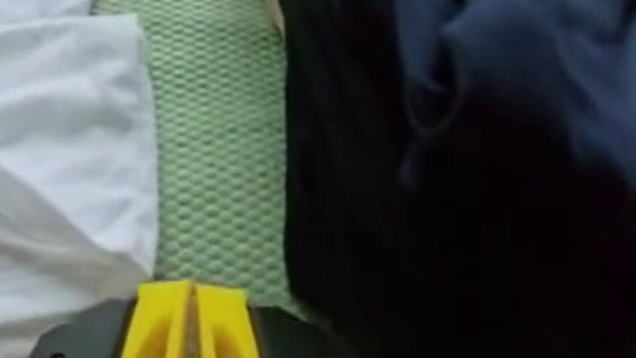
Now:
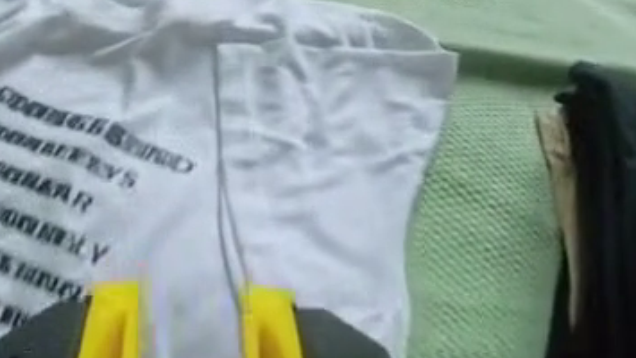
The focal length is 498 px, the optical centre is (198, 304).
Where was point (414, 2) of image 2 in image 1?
out of view
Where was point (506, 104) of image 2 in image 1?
out of view
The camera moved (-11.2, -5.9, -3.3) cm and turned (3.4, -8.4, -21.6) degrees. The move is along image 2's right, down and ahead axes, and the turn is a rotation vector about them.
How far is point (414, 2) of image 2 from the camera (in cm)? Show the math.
Match in image 1: out of view, so can't triangulate
Depth by eye ≈ 36.9 cm
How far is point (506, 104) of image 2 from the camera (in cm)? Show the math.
Match in image 1: out of view, so can't triangulate
Depth by eye ≈ 32.5 cm
